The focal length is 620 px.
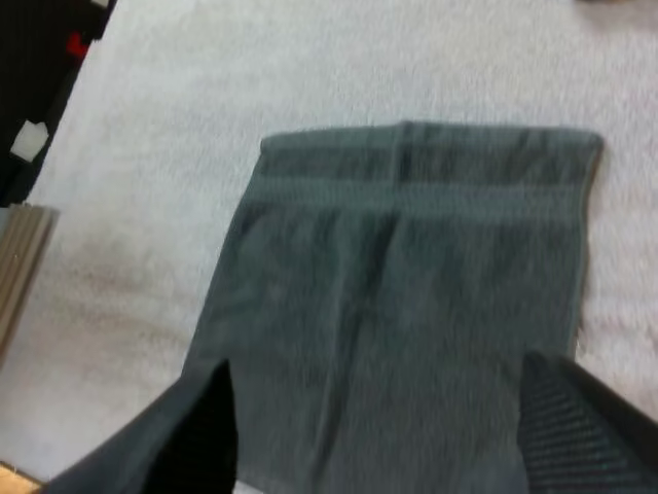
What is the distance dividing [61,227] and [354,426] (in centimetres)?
43.5

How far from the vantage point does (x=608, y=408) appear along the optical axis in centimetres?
8.9

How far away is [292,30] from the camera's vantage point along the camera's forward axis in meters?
0.59

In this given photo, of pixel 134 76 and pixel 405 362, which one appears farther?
pixel 134 76

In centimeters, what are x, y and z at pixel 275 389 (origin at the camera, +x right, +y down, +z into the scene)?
(-4.5, 9.7, 45.6)

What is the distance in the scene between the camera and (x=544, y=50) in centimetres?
43.7

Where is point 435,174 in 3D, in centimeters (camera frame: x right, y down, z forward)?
(7.1, -5.9, 44.8)

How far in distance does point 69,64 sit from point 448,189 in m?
1.06

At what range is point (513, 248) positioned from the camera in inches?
15.58

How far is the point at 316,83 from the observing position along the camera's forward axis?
0.55 meters

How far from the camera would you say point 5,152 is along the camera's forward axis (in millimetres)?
1212

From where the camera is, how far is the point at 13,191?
121.2 centimetres

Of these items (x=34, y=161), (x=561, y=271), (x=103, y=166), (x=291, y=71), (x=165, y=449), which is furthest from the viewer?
(x=34, y=161)

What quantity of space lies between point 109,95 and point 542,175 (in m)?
0.53

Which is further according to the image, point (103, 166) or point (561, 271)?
point (103, 166)

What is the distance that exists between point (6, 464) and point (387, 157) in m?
0.45

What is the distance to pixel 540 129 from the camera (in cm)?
41.7

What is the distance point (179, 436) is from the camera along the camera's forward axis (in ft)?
0.28

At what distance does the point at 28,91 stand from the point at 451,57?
1.01m

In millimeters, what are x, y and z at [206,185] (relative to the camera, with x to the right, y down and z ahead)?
(-121, -66, 580)

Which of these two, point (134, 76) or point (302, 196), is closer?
point (302, 196)

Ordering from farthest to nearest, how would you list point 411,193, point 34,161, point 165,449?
point 34,161, point 411,193, point 165,449

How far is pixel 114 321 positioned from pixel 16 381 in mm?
138
